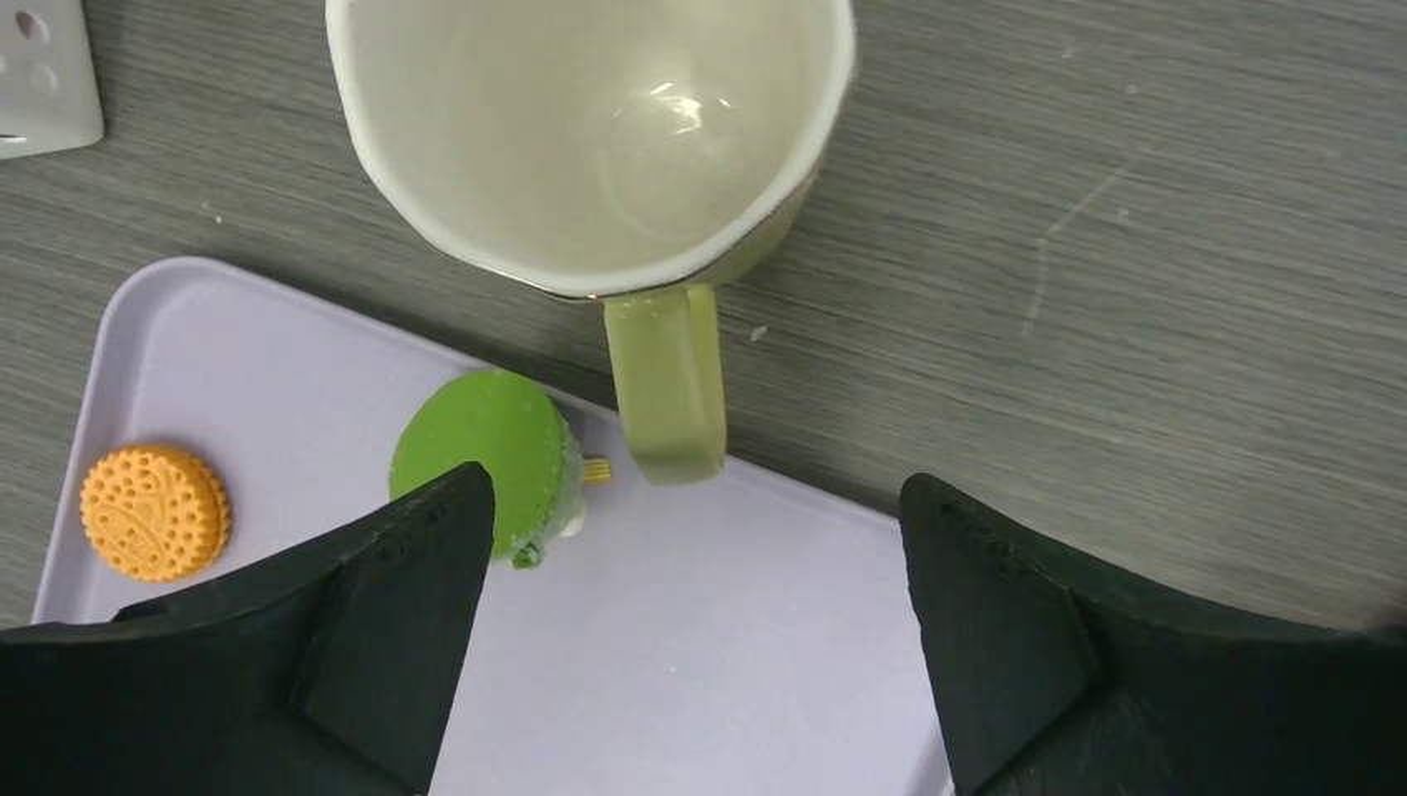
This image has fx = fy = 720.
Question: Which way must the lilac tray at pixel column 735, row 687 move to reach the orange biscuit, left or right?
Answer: left

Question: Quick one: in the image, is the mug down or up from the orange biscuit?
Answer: up

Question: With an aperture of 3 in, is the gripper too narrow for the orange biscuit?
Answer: no

